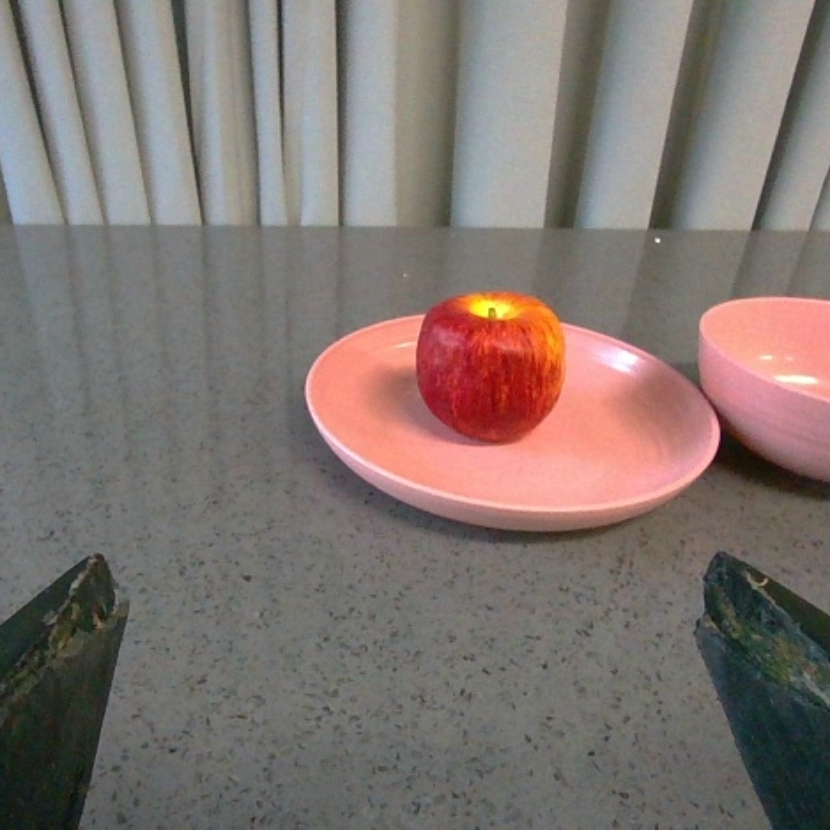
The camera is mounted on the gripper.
With the gripper as reference, the apple sits to the right.
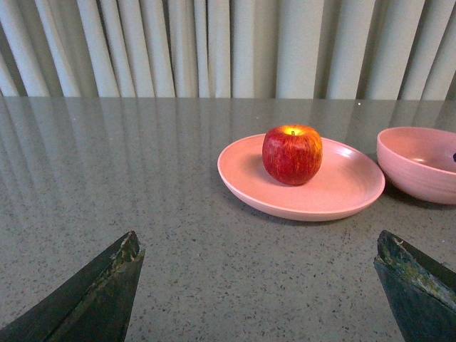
With the gripper as reference, the apple sits to the right.
